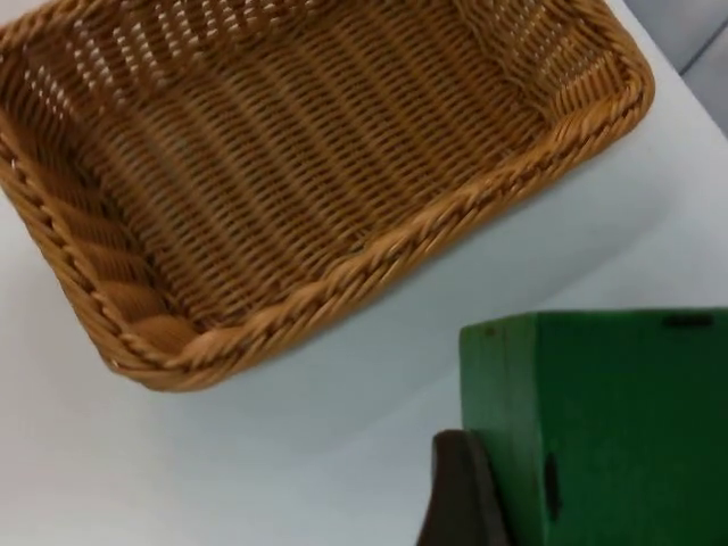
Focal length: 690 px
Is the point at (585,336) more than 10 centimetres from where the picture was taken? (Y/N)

N

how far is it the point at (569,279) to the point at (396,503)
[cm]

15.2 centimetres

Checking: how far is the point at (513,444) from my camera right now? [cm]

9.3 centimetres

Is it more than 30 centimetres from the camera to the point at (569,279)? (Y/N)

Y

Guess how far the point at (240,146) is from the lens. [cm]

37.1 centimetres

